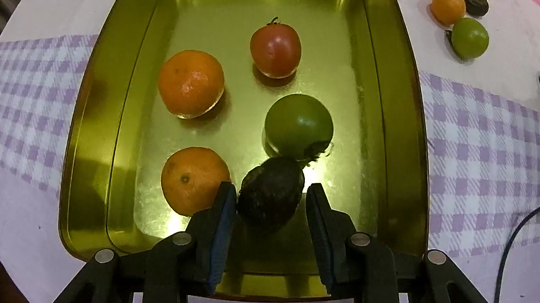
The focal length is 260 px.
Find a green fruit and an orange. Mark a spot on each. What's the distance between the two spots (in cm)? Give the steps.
Green fruit: pixel (297, 124), depth ≈ 13.0 cm
Orange: pixel (192, 180), depth ≈ 12.4 cm
Difference across the image ≈ 5.9 cm
Depth difference = 13.0 - 12.4 = 0.6 cm
Straight-line distance = √(difference across the image² + depth difference²) = √(5.9² + 0.6²) = 5.9 cm
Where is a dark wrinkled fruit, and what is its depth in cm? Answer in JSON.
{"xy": [271, 194], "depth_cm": 10.4}
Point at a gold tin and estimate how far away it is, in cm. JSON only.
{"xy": [404, 96], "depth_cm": 13.2}
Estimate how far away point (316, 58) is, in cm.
18.1
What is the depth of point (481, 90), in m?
0.180
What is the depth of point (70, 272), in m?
0.125
